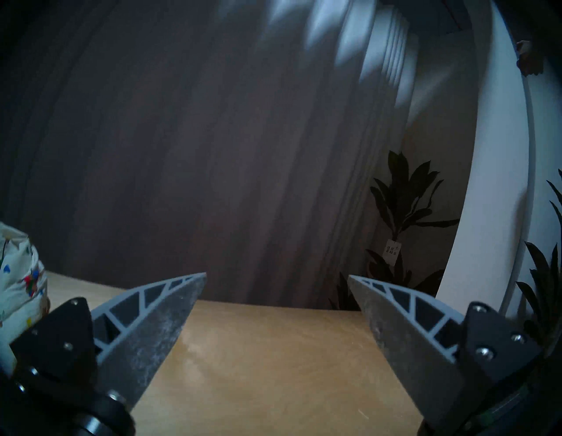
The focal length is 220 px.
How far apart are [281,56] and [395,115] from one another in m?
0.941

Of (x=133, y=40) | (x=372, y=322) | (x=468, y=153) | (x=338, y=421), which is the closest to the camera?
(x=372, y=322)

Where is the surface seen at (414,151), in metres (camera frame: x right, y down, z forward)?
(0.988, -0.470, 1.442)

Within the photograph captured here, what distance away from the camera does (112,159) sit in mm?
715

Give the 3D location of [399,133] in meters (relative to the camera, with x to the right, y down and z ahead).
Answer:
(0.893, -0.611, 1.465)

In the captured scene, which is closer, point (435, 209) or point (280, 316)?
point (280, 316)

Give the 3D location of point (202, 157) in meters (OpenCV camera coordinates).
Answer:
(-0.318, -0.254, 0.884)

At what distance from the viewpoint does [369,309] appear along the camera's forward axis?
9.0 cm

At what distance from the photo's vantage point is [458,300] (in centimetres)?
58.8

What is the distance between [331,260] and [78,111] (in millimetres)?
1399

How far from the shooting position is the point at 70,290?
0.910 feet

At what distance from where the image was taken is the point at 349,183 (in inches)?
49.71

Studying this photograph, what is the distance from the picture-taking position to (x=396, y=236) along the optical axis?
112.0 centimetres

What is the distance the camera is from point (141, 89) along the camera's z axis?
724 millimetres

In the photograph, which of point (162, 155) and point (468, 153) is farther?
point (468, 153)

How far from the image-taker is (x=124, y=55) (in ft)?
2.196

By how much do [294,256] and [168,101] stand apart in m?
0.921

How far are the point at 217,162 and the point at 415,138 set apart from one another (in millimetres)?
1429

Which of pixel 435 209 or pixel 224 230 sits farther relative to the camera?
pixel 435 209

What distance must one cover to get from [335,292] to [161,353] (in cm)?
138.6

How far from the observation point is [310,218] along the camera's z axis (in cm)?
115.9

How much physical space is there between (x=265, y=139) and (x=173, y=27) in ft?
2.040

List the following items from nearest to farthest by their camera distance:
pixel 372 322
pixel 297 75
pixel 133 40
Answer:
1. pixel 372 322
2. pixel 133 40
3. pixel 297 75
